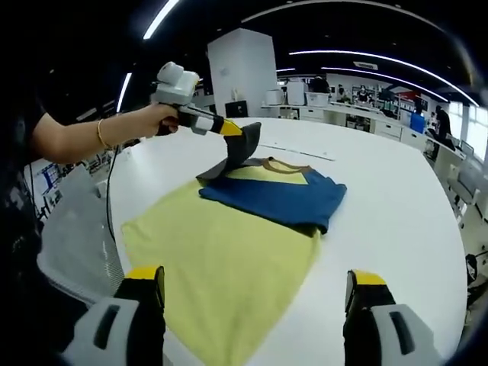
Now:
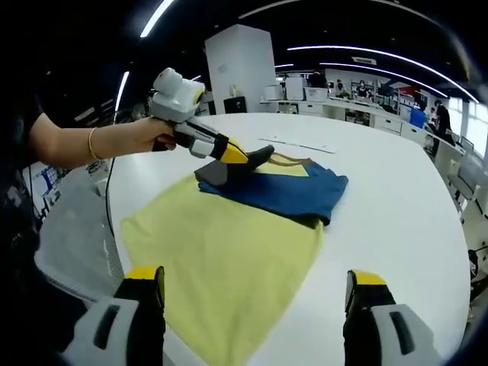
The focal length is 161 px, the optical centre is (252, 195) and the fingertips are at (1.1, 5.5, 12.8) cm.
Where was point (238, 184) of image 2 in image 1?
[239, 191]
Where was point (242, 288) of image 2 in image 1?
[241, 292]
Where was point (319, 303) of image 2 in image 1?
[317, 308]
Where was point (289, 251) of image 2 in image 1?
[287, 258]
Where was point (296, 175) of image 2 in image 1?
[295, 183]
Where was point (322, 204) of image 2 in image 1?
[320, 213]
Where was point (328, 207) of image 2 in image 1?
[326, 215]
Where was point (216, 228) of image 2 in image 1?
[216, 234]
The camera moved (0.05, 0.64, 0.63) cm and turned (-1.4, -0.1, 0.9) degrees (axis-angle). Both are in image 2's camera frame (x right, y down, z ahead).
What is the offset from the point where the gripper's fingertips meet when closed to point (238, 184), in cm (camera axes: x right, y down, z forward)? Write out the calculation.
Match in image 1: (239, 191)
Lens distortion: small
Without the rotation = (239, 191) rotated by (1.4, 0.1, -0.9) degrees = (239, 187)
Parallax in y = 187 − 184 = 3 px, too small to triangulate
Depth by eye ≈ 34.0 cm
Right of the camera ≈ -2.8 cm
Down from the camera ≈ -2.2 cm
From the fingertips = (right, down, depth) − fingertips = (-2.8, -2.2, 34.0) − (1.1, 5.5, 12.8) = (-3.9, -7.7, 21.2) cm
Between the fingers? no
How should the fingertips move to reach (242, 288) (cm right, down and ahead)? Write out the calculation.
Match in image 1: (241, 292)
Lens distortion: too large to triangulate
Depth by eye ≈ 16.7 cm
Right of the camera ≈ -1.1 cm
Down from the camera ≈ 11.0 cm
From the fingertips = (right, down, depth) − fingertips = (-1.1, 11.0, 16.7) − (1.1, 5.5, 12.8) = (-2.2, 5.5, 3.9) cm
Between the fingers? no
